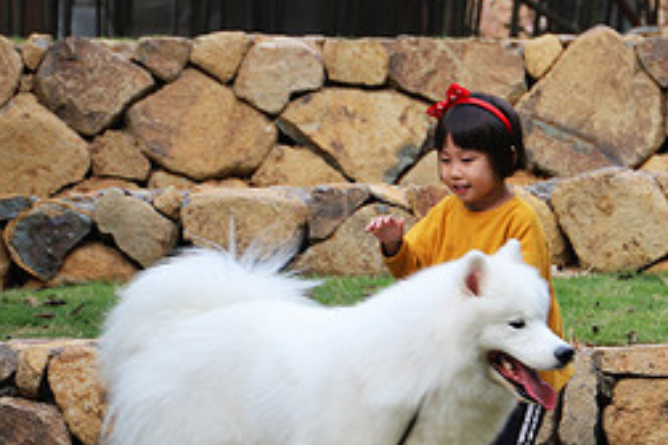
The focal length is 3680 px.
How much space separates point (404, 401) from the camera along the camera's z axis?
441 inches

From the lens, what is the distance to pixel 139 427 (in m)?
12.0

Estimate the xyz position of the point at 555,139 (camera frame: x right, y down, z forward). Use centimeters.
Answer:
(134, -51, 2231)

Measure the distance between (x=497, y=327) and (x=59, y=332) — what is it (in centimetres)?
584

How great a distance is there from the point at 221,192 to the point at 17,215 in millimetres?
1099

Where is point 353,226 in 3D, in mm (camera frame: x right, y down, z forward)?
(105, 21, 19525)

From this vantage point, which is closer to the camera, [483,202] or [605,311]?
[483,202]

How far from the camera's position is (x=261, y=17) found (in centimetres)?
2761

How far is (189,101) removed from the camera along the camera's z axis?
74.5 ft

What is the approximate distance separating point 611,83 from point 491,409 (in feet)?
36.9

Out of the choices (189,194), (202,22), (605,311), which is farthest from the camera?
(202,22)

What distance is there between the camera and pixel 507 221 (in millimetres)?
12575

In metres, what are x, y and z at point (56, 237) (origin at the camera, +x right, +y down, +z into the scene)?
(-1.47, 0.08, 19.63)

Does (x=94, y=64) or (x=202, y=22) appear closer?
(x=94, y=64)

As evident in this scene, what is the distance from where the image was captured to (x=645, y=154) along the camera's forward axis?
2231 centimetres

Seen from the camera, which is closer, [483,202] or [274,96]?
[483,202]

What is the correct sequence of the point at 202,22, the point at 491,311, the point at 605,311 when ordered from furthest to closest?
the point at 202,22 > the point at 605,311 > the point at 491,311

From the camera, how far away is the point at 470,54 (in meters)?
23.0

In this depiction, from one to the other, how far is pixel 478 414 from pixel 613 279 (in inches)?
289

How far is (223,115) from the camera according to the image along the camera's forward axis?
74.4 feet

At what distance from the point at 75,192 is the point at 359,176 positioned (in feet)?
5.66

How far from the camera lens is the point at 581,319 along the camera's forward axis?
16.1m

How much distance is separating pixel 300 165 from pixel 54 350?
820 cm
